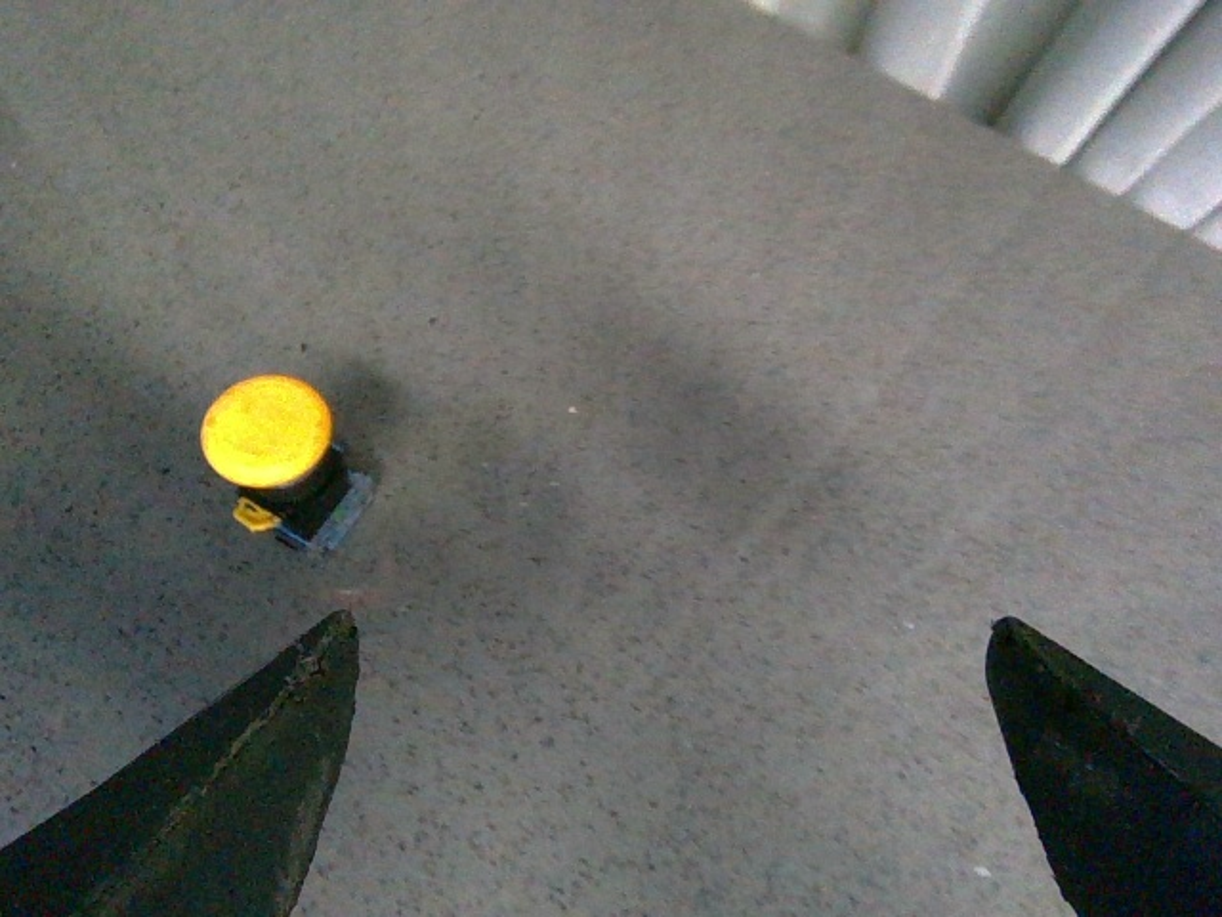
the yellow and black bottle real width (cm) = 3.1
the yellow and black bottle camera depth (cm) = 21.4
